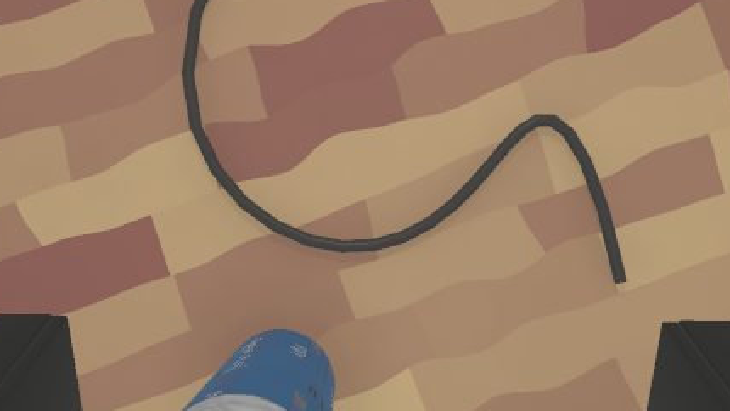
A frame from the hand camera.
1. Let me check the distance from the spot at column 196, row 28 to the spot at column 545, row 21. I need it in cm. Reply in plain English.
Between the spot at column 196, row 28 and the spot at column 545, row 21, the distance is 17.1 cm.
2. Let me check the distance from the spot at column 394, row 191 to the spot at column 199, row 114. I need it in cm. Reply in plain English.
Between the spot at column 394, row 191 and the spot at column 199, row 114, the distance is 10.2 cm.
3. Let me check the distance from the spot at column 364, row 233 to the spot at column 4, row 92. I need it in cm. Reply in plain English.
Between the spot at column 364, row 233 and the spot at column 4, row 92, the distance is 19.0 cm.
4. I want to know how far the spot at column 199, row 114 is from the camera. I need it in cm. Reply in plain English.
Looking through the camera, the spot at column 199, row 114 is about 34.7 cm away.
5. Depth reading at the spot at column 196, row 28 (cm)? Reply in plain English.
The picture puts the spot at column 196, row 28 at a depth of 34.6 cm.
